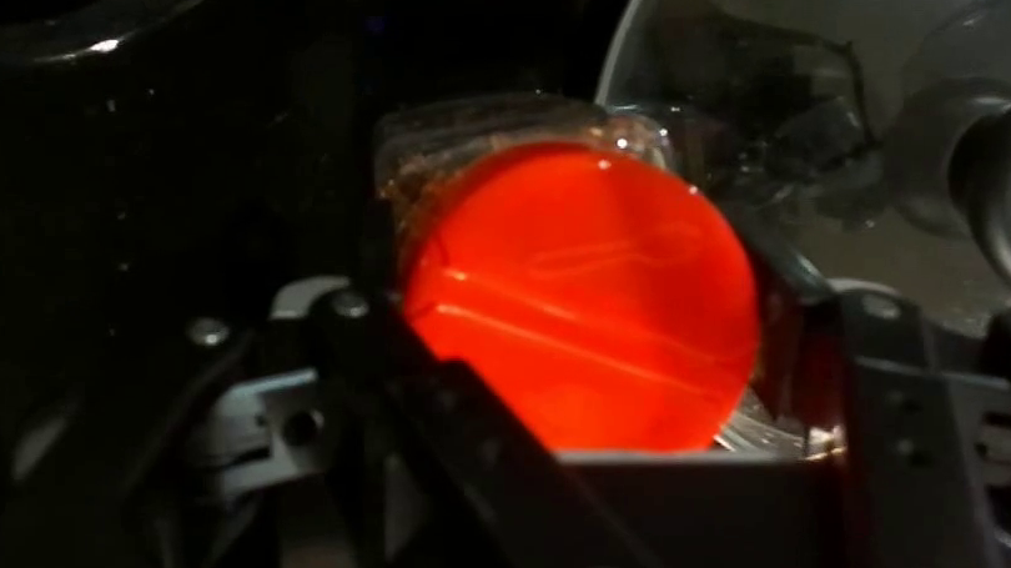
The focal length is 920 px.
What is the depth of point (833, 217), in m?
0.271
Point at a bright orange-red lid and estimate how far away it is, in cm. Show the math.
Location: (581, 282)
Edge pixels: (449, 200), (739, 397)
Size in pixels = sqrt((739 - 449)**2 + (397 - 200)**2) = 351 px
Real size ~ 5.4 cm
Distance from the camera = focal length * real size / size in pixels = 920 * 5.4 / 351 = 14.2 cm
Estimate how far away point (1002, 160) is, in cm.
19.6
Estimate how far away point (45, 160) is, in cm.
29.2
